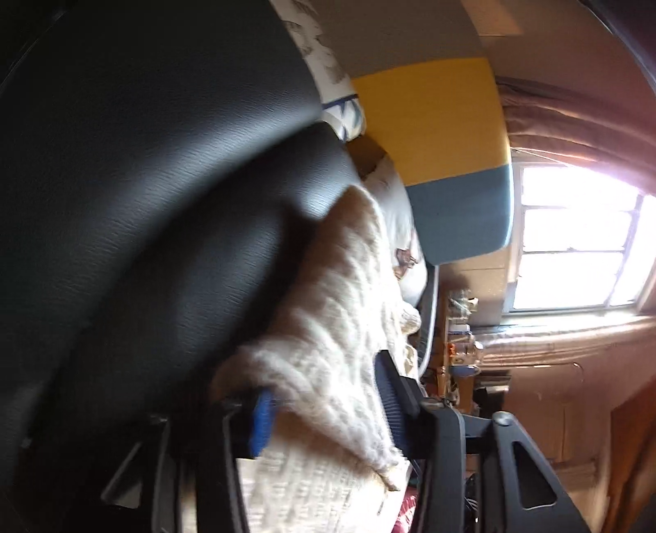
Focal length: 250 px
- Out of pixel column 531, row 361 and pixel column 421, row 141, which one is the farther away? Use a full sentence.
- Comparing pixel column 421, row 141 and pixel column 531, row 361, the more distant object is pixel column 531, row 361.
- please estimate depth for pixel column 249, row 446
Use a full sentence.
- The depth at pixel column 249, row 446 is 69 millimeters.
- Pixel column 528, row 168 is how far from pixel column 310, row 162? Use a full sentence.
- The estimated distance from pixel column 528, row 168 to pixel column 310, row 162 is 1163 millimeters.
